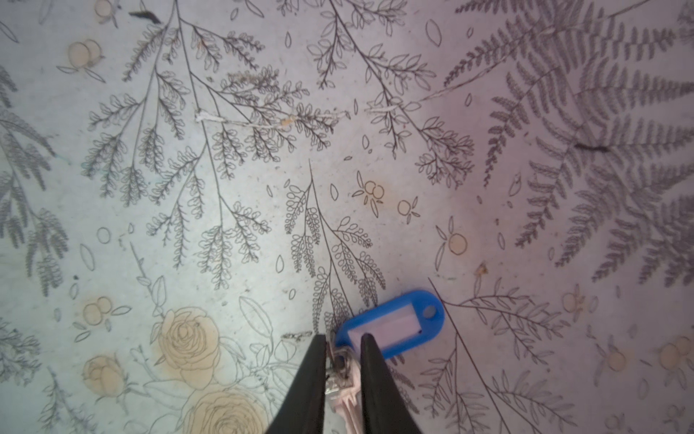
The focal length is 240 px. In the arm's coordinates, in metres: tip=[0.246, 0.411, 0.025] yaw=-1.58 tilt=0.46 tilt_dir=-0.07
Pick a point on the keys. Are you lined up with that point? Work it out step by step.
Keys: at (338, 371)
Spot straight below the gripper: (339, 336)
Error right in the image: about -0.001 m
Error up in the image: about -0.013 m
Image right, in the arm's axes = (cos(yaw), sin(yaw)) = (cos(-1.58), sin(-1.58)) = (-0.009, -1.000)
Image up, in the arm's axes = (-sin(yaw), cos(yaw)) = (1.000, -0.009)
Move = error right * image right + error up * image up = -0.001 * (-0.009, -1.000) + (-0.013) * (1.000, -0.009) = (-0.013, 0.001) m
New position = tip + move = (0.246, 0.411) + (-0.013, 0.001) = (0.233, 0.412) m
Distance to move = sqrt((-0.013)^2 + 0.001^2) = 0.013 m
Lined up (within 0.02 m)? 0.013 < 0.02, so yes
